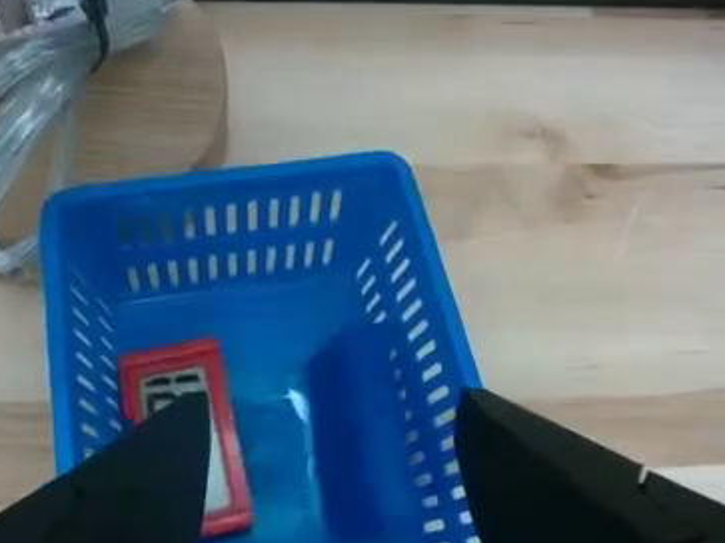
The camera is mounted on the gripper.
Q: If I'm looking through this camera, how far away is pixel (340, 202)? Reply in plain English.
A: Relative to the camera, pixel (340, 202) sits at a depth of 21.7 cm.
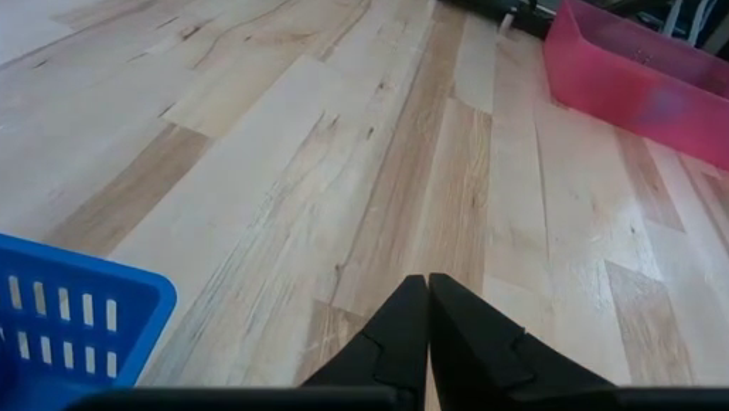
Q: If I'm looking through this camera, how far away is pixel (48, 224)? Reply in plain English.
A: Relative to the camera, pixel (48, 224) sits at a depth of 21.3 cm.
